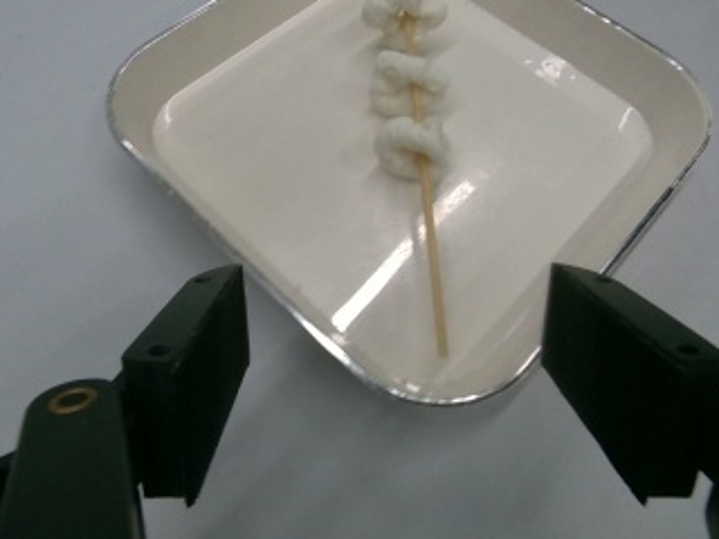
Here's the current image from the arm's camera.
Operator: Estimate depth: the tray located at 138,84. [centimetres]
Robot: It's roughly 15.3 cm from the lens.
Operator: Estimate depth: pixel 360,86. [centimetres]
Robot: It's roughly 17.4 cm from the lens.
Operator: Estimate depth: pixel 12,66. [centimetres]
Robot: It's roughly 17.2 cm from the lens.
